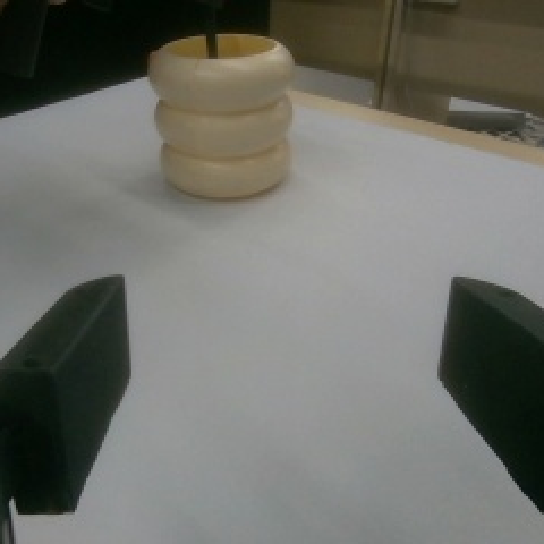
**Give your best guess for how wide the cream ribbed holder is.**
roughly 3.8 inches

